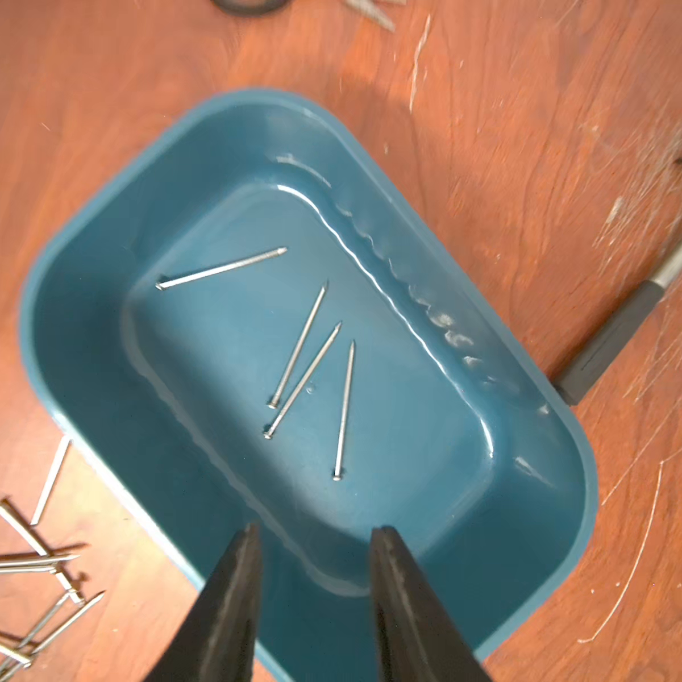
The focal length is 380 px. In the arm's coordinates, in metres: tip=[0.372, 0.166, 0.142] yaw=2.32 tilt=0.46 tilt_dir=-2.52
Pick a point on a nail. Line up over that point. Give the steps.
Nail: pixel (274, 401)
Going straight down, the gripper lands at: (312, 430)
Offset right in the image ≈ -0.022 m
Offset up in the image ≈ 0.016 m
Image right, in the arm's axes = (cos(yaw), sin(yaw)) = (cos(2.32), sin(2.32)) = (-0.681, 0.732)
Image up, in the arm's axes = (-sin(yaw), cos(yaw)) = (-0.732, -0.681)
Move = offset right * image right + offset up * image up = -0.022 * (-0.681, 0.732) + 0.016 * (-0.732, -0.681) = (0.003, -0.027) m
Goal = tip + move = (0.372, 0.166) + (0.003, -0.027) = (0.375, 0.139) m
Length of the move = sqrt(0.003^2 + (-0.027)^2) = 0.027 m
Already lined up (within 0.02 m)? 0.027 >= 0.02, so no
